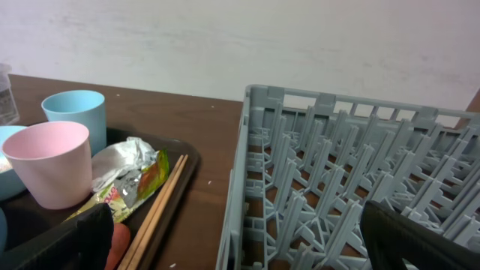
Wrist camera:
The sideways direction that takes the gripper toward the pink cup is left.
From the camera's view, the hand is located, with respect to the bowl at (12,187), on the right.
